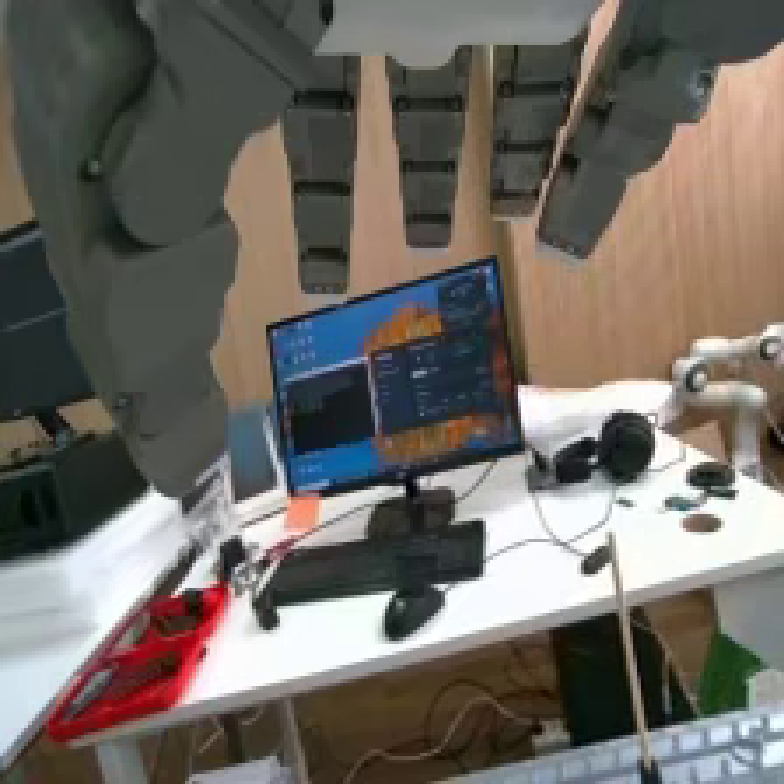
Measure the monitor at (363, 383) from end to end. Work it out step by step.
True size ≈ 52.9 cm
Edge pixels: (277, 397), (509, 361)
Size in the image = √((509 - 277)² + (397 - 361)²) = 235 px
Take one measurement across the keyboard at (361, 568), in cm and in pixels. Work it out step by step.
True size ≈ 42.8 cm
Edge pixels: (269, 584), (483, 549)
Size in the image = √((483 - 269)² + (584 - 549)²) = 217 px
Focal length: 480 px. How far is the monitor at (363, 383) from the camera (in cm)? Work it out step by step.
Distance = focal length × true size / size in the image = 480 × 52.9 / 235 = 108.1 cm
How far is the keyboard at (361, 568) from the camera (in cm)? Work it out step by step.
Distance = focal length × true size / size in the image = 480 × 42.8 / 217 = 94.7 cm
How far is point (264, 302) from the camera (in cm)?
273.3
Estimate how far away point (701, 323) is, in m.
2.506
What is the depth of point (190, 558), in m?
1.346
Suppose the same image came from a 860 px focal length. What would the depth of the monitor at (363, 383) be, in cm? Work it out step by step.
Distance = focal length × true size / size in the image = 860 × 52.9 / 235 = 193.6 cm
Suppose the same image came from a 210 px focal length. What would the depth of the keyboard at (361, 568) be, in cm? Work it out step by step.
Distance = focal length × true size / size in the image = 210 × 42.8 / 217 = 41.4 cm
